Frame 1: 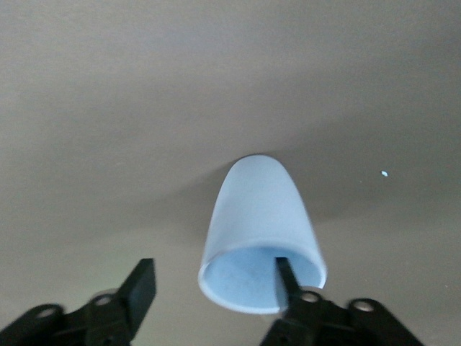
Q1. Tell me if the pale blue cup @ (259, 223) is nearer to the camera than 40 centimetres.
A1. Yes

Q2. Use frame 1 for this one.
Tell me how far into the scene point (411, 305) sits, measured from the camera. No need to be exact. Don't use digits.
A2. Thirty-eight centimetres

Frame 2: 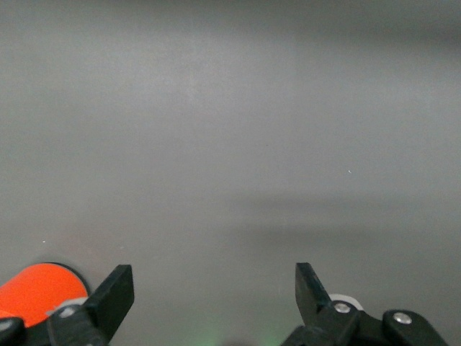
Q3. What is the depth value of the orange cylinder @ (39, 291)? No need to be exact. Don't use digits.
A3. Sixty-two centimetres

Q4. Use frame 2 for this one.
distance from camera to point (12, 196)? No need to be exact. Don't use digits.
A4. Sixty-four centimetres

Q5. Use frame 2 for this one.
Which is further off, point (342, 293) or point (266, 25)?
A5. Point (342, 293)

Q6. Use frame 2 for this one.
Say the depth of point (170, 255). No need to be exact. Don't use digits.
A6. Sixty-six centimetres

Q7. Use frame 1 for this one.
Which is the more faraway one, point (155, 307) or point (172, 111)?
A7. Point (155, 307)

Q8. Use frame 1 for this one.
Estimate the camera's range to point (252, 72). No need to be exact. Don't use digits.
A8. Twenty centimetres

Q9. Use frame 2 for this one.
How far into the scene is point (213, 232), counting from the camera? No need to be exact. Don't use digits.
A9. Sixty-four centimetres

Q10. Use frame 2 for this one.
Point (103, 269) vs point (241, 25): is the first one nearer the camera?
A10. No

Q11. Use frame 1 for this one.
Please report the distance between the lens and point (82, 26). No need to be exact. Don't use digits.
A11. Nineteen centimetres

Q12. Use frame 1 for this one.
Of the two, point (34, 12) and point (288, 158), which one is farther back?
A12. Point (288, 158)

